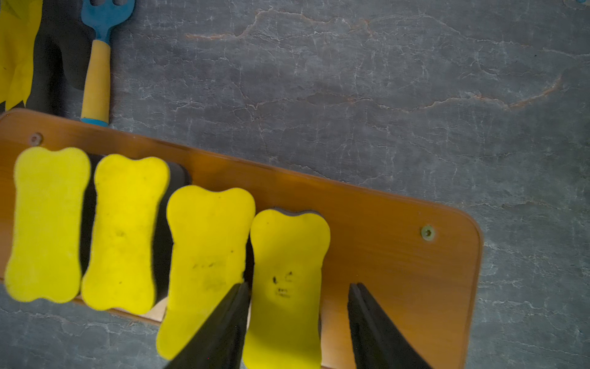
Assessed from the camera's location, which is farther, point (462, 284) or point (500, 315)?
point (500, 315)

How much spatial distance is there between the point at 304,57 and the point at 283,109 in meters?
0.070

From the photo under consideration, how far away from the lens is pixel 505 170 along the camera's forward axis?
259 mm

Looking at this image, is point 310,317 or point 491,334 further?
point 491,334

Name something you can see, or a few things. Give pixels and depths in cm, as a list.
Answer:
- wooden shelf [399, 239]: 11.5 cm

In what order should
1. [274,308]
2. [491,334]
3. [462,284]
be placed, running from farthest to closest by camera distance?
[491,334] → [462,284] → [274,308]

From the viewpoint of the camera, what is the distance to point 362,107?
10.49 inches

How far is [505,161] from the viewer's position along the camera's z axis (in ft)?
0.850

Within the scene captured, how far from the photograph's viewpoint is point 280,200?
11.8 centimetres

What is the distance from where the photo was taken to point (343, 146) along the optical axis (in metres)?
0.264

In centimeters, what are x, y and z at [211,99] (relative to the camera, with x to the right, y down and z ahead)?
(-11.1, -9.8, 27.2)

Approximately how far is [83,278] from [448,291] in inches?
7.36

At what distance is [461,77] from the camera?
26.6cm

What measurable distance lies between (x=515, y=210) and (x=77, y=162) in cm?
41.2

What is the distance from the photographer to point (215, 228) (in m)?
0.098

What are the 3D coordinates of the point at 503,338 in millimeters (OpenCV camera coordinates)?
(247, 177, 247)

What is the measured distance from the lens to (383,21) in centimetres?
27.3

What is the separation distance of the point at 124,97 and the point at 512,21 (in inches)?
20.43
